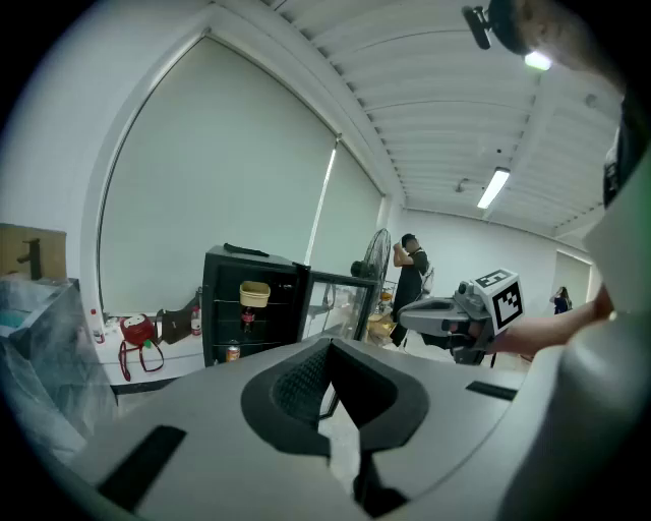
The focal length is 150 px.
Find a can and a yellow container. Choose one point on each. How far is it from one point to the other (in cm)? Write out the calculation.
Can: pixel (234, 351), depth ~ 57.4 cm
Yellow container: pixel (258, 297), depth ~ 54.0 cm
Difference in the image plane ~ 31.7 cm
Depth difference = 57.4 - 54.0 = 3.4 cm
Distance = sqrt(difference in the image plane**2 + depth difference**2) = sqrt(31.7**2 + 3.4**2) = 31.9 cm
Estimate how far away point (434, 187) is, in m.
2.786
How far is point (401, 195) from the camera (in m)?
3.605
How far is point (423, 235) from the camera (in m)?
3.563
